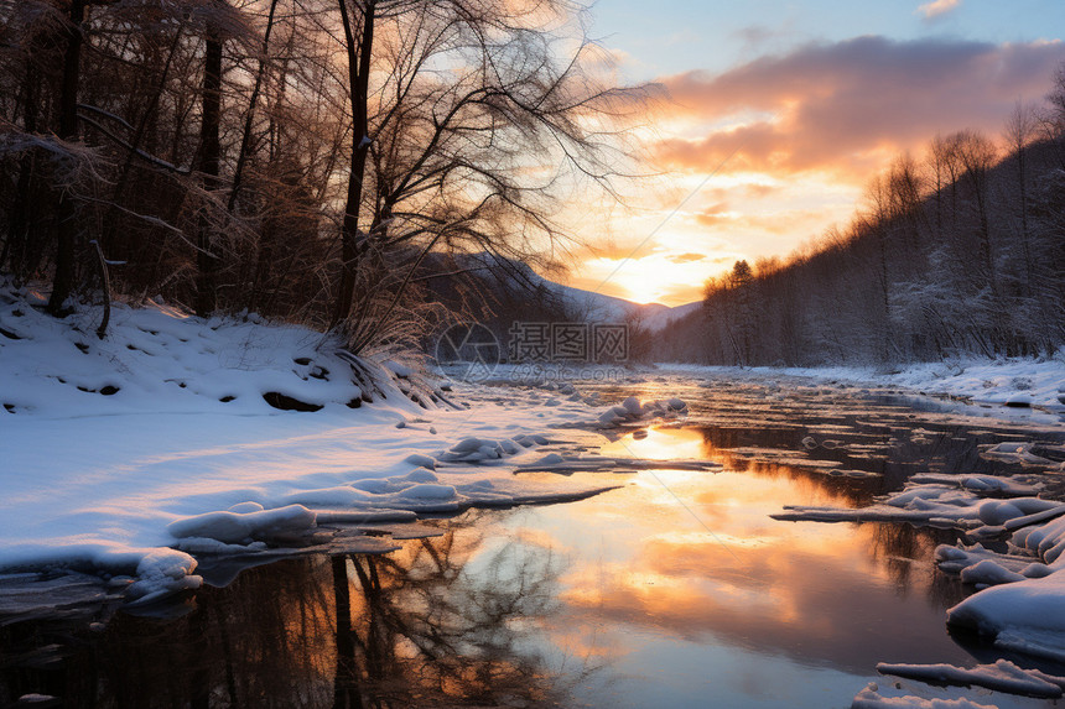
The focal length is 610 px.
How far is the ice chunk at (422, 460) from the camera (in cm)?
593.4
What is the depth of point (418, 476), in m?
5.402
